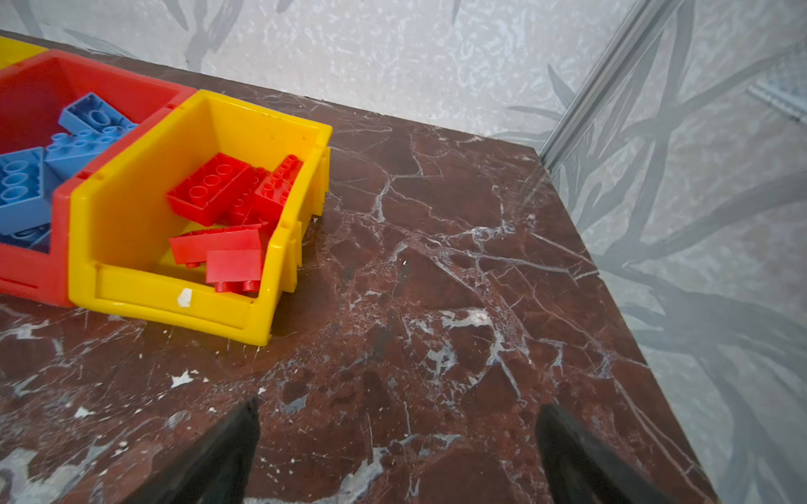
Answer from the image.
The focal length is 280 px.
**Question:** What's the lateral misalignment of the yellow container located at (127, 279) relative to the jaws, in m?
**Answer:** About 0.161 meters left.

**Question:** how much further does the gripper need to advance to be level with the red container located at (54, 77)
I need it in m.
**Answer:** About 0.215 meters, forward only.

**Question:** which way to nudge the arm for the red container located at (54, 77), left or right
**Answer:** I'd say left.

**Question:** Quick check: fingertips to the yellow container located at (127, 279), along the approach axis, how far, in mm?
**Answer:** Estimated 90 millimeters.

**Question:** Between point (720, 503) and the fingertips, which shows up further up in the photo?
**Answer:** In the photo, the fingertips appear further up.

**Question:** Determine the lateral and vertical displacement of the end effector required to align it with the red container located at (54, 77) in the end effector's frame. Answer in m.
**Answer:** It's 0.277 meters left and 0.104 meters up.

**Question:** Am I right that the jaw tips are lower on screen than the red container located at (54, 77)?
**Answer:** Yes.

